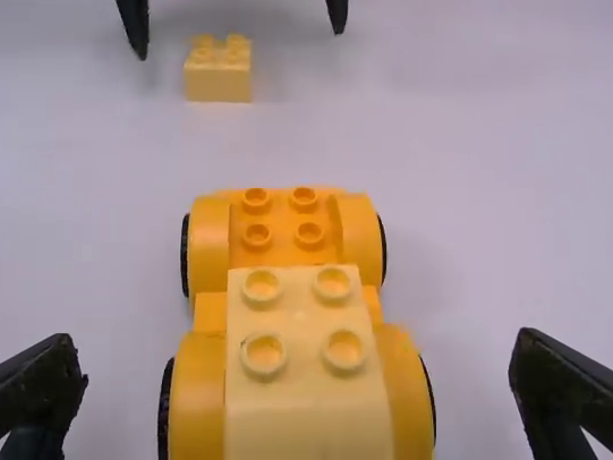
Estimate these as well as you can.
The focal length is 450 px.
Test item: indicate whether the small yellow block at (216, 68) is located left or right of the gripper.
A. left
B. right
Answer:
A.
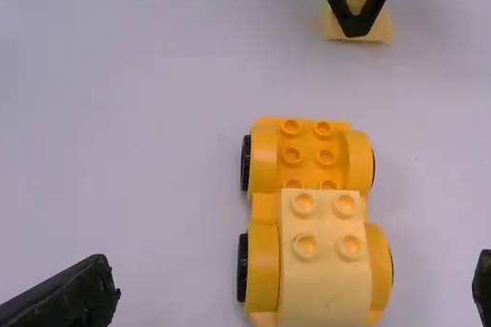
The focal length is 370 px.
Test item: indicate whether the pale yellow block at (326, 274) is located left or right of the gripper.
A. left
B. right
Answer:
B.
